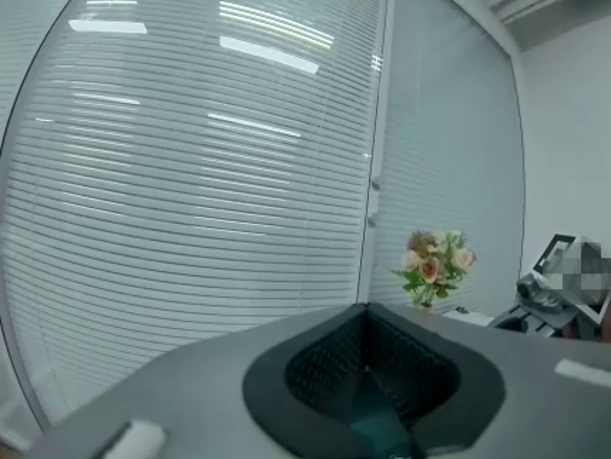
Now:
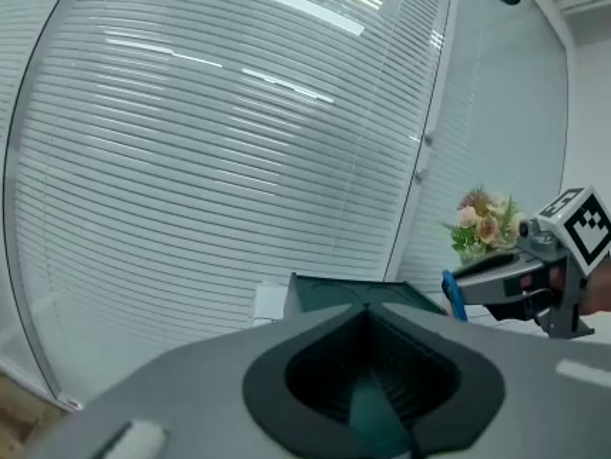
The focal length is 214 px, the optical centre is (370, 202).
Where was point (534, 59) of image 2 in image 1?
[478, 76]
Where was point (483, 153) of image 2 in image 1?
[435, 181]
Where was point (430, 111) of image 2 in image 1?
[374, 154]
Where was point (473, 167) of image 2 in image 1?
[427, 197]
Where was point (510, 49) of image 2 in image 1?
[451, 73]
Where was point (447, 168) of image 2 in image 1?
[401, 205]
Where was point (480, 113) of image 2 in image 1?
[427, 144]
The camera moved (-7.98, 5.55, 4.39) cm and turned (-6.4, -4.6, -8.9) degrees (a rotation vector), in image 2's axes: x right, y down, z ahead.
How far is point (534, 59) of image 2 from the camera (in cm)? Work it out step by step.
Same point in image 1: (478, 76)
Lens distortion: too large to triangulate
Depth ~ 83.4 cm
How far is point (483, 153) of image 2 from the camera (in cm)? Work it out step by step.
Same point in image 1: (435, 181)
Lens distortion: too large to triangulate
Depth ~ 70.0 cm
